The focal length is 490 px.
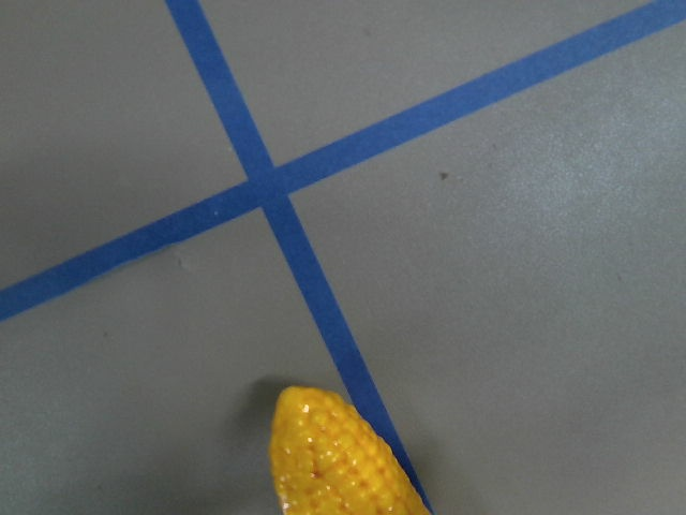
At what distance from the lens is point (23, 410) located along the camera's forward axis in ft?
0.574

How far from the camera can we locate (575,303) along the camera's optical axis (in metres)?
0.178

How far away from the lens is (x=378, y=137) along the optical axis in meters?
0.169

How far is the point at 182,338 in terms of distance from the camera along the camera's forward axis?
0.174 m

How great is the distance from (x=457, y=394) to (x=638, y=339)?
0.069 metres

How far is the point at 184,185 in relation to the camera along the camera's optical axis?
0.552 feet

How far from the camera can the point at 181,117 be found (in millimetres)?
166

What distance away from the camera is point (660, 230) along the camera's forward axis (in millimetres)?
176

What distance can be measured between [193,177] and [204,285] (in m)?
0.037

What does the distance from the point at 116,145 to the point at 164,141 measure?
16mm

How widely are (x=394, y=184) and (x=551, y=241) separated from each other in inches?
2.34

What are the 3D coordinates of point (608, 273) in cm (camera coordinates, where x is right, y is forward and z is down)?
(9.5, 17.7, 0.6)

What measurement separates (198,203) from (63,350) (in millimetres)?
71

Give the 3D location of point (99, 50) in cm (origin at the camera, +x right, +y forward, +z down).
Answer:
(-8.0, 16.2, -6.7)

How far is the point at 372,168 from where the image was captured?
17.0cm

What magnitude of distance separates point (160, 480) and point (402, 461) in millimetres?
89

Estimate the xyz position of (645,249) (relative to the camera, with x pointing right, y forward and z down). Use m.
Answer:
(0.108, 0.177, -0.002)

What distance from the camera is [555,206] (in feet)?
0.570
